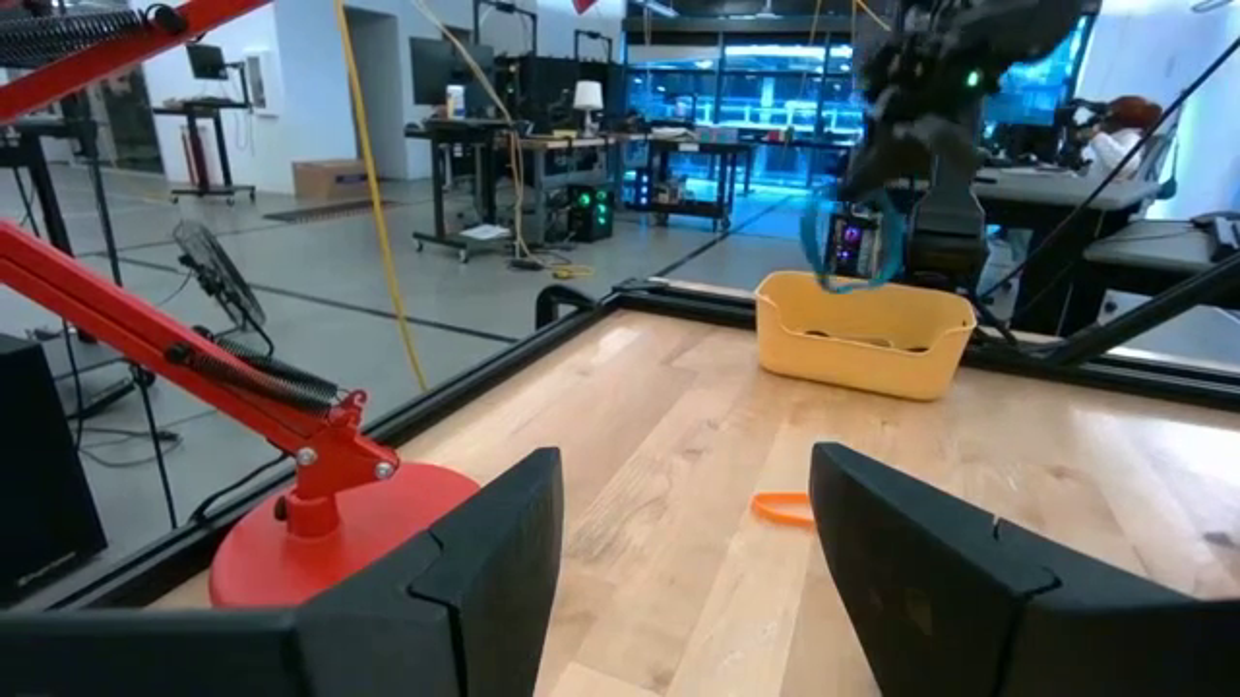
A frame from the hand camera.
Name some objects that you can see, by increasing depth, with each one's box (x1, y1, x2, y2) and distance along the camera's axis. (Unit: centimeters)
- red desk lamp: [0, 0, 479, 608], 35.7 cm
- orange rubber band: [750, 492, 816, 529], 41.8 cm
- black standing desk: [887, 168, 1161, 337], 117.9 cm
- black computer tower: [0, 333, 107, 606], 145.6 cm
- black standing desk: [405, 118, 510, 263], 430.7 cm
- black computer monitor: [411, 39, 494, 110], 431.3 cm
- white table lamp: [574, 81, 604, 137], 452.7 cm
- black computer monitor: [186, 45, 229, 81], 476.2 cm
- black standing desk: [153, 101, 256, 205], 479.3 cm
- black computer tower: [568, 186, 616, 242], 492.2 cm
- cardboard box: [293, 159, 368, 199], 572.2 cm

